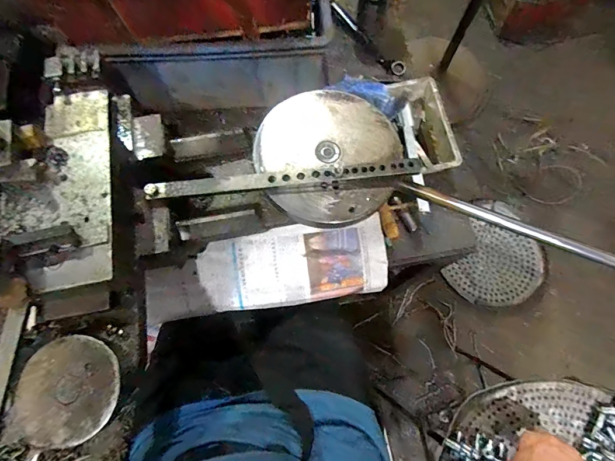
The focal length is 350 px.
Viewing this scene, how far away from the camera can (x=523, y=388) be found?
54.4cm

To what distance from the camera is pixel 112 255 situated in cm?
35.9

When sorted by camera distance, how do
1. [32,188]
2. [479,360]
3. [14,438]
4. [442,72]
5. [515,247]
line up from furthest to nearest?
[442,72] > [515,247] > [479,360] > [32,188] > [14,438]

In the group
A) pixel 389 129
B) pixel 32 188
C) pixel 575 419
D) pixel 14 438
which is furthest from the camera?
pixel 575 419

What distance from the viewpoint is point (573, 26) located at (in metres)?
1.572

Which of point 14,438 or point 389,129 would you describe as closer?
point 14,438

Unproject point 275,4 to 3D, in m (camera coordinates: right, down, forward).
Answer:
(-0.044, -0.307, 0.474)

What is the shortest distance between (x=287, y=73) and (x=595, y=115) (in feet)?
5.934

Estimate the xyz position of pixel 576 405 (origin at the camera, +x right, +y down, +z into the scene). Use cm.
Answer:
(41.2, 26.9, 53.6)

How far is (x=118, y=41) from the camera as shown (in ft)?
1.686

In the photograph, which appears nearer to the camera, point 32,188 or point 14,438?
point 14,438

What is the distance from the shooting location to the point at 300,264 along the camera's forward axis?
0.526 meters

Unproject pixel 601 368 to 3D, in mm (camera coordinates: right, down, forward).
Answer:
(979, 461, 1166)

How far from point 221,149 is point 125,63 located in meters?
0.214

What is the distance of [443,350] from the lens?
1185 mm

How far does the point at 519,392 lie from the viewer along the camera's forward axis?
0.543 metres

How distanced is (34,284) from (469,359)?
120.9cm

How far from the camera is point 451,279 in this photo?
4.190 feet

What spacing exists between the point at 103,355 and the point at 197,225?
172 millimetres

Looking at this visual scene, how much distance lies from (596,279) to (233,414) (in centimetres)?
133.5

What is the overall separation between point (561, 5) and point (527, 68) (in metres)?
0.267

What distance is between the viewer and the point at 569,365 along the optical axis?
1.172 m

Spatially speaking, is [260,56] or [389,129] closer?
[389,129]
